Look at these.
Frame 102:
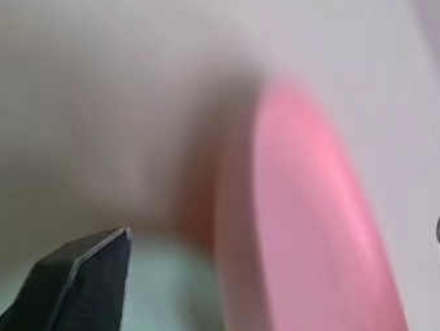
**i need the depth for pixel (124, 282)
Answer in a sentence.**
Pixel (124, 282) sits about 0.095 m away.

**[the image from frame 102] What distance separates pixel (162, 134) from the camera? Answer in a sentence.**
I'd estimate 0.202 m.

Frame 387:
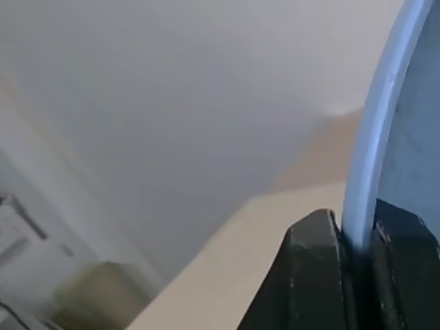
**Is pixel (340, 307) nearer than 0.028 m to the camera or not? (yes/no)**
no

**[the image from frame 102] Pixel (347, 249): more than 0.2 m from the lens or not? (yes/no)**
yes

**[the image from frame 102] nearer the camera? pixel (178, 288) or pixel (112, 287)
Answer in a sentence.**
Pixel (112, 287) sits closer.

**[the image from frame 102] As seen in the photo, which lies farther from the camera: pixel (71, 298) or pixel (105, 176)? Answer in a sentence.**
Pixel (105, 176) is the farther one.

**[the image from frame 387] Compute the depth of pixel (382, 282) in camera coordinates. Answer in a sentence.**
I'd estimate 0.070 m.

